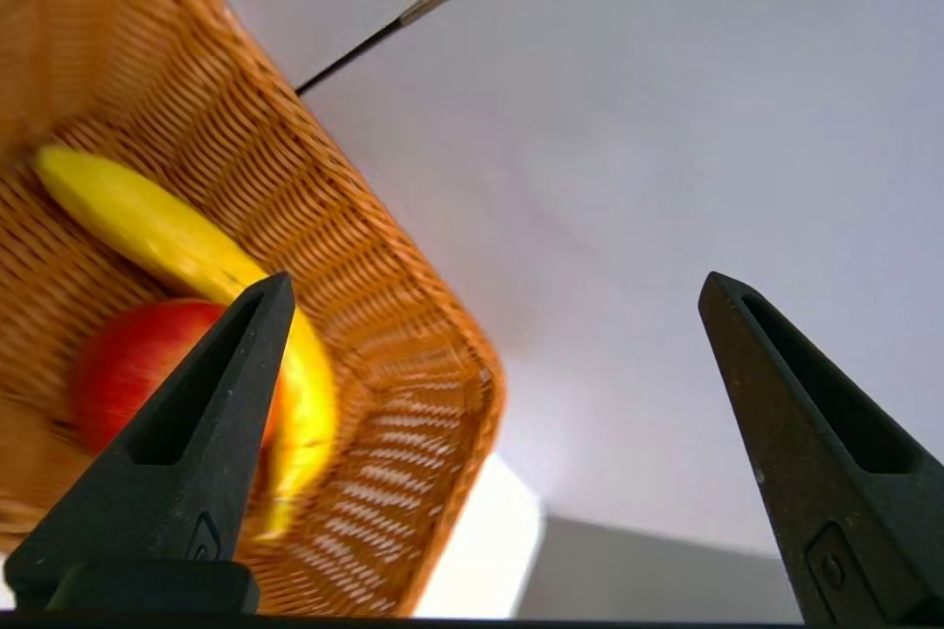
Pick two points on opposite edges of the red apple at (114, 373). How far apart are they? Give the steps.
Physical size ≈ 6.8 cm
Opposite edges: (74, 420), (179, 300)
Size in pixels = sqrt((179 - 74)^2 + (420 - 300)^2) = 159 px
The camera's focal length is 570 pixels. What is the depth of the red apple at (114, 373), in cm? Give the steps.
Distance from the camera = focal length * physical size / size in pixels = 570 * 6.8 / 159 = 24.4 cm
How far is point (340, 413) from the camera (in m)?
0.340
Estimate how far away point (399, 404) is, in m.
0.352
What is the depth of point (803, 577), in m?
0.083
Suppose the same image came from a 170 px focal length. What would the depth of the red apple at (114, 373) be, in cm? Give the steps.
Distance from the camera = focal length * physical size / size in pixels = 170 * 6.8 / 159 = 7.3 cm
